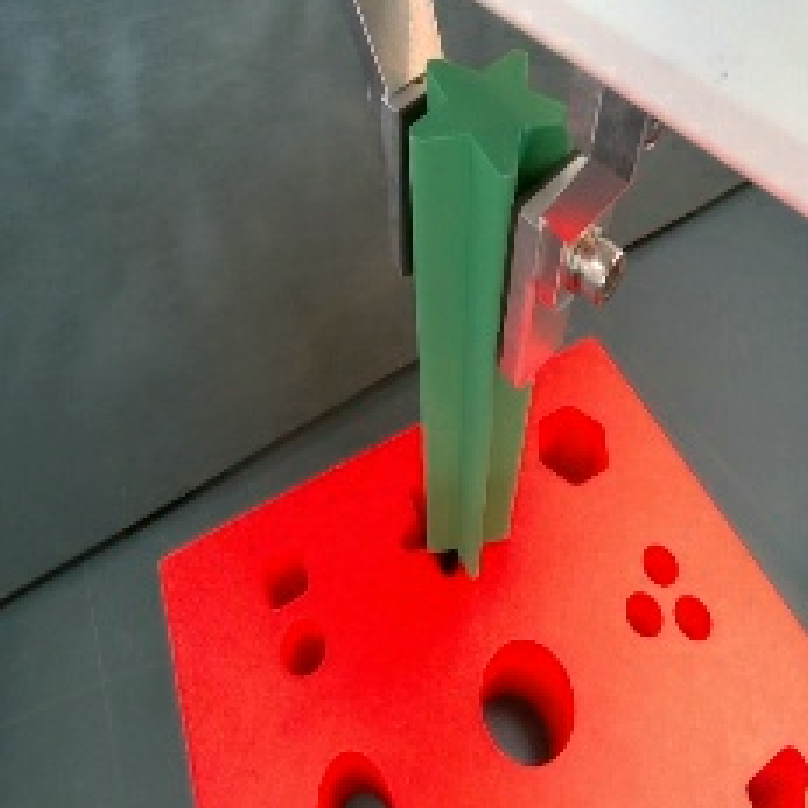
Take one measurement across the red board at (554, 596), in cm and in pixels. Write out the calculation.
Physical size ≈ 25.5 cm
Opposite edges: (166, 596), (778, 596)
Apparent size = 778 − 166 = 612 px
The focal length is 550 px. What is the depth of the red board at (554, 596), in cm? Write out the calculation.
Depth = focal length × physical size ÷ apparent size = 550 × 25.5 ÷ 612 = 22.9 cm
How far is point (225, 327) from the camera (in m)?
0.30
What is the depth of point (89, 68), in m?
0.27
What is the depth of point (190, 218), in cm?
29.0
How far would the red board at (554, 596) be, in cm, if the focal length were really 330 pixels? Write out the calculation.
Depth = focal length × physical size ÷ apparent size = 330 × 25.5 ÷ 612 = 13.8 cm
